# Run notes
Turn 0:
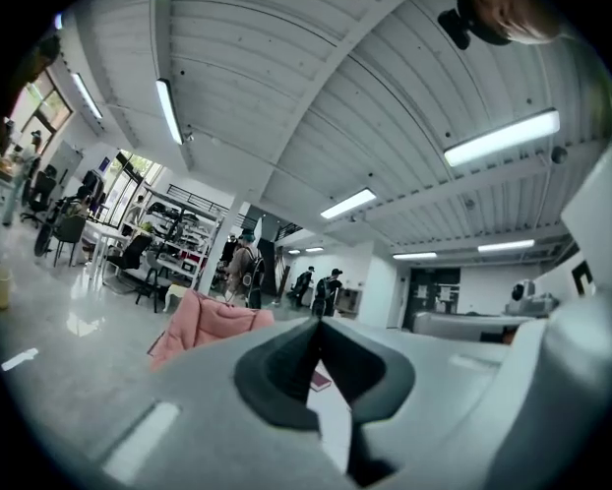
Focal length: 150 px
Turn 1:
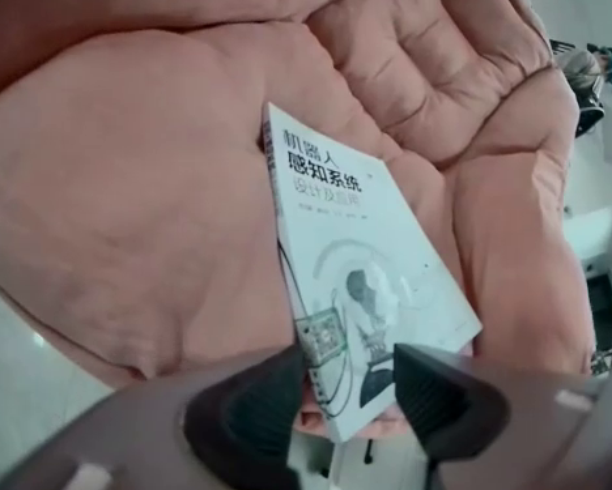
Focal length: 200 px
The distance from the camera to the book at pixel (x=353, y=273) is 15 cm.
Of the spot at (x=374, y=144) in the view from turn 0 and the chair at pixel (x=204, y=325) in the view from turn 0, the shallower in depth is the chair at pixel (x=204, y=325) in the view from turn 0.
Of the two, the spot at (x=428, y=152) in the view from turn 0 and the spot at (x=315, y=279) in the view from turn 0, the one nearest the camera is the spot at (x=428, y=152) in the view from turn 0.
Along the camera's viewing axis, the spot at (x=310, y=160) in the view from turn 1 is 17 cm out.
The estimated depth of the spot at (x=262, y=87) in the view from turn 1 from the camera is 14 cm.
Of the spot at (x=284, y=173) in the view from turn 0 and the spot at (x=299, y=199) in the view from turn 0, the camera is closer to the spot at (x=284, y=173) in the view from turn 0.
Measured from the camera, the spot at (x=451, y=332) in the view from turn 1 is 15 cm away.
